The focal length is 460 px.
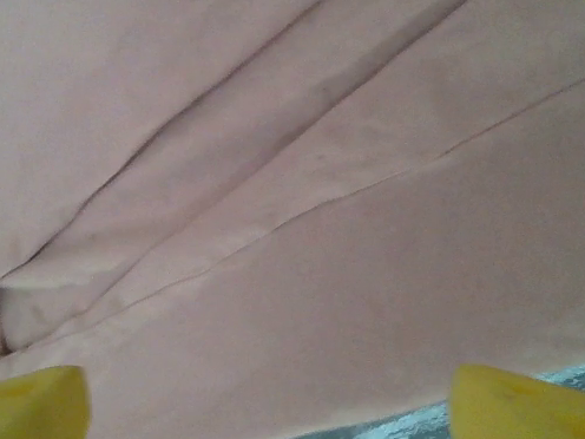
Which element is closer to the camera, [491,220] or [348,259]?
[491,220]

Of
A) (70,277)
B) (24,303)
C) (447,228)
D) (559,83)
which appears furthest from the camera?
(24,303)

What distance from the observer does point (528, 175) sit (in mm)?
134

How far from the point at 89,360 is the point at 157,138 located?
0.478 ft

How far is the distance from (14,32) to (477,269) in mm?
228

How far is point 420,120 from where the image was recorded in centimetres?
14.3

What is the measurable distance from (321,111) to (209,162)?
52mm

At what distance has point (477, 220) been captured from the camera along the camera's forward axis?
14.4 cm

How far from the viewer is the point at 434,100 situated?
0.457 ft

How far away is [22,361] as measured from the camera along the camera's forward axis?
11.15 inches

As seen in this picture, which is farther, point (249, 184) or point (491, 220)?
point (249, 184)

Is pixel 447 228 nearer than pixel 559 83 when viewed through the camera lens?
No

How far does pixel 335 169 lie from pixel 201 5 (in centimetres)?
7.7

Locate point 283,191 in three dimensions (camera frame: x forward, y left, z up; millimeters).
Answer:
(171, 3, 10)

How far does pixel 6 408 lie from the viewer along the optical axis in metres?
0.070

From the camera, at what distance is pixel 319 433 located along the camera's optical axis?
7.73 inches

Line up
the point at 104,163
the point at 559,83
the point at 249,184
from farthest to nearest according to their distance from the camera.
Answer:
the point at 104,163
the point at 249,184
the point at 559,83

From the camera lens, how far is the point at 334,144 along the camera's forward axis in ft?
0.514

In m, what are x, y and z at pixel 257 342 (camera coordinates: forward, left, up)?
(0.197, 0.015, -0.053)

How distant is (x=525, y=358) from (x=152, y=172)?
15.6 cm

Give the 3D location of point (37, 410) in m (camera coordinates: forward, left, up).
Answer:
(0.073, 0.042, -0.031)

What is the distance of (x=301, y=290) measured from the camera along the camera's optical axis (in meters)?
0.180

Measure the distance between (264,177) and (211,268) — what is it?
50 millimetres
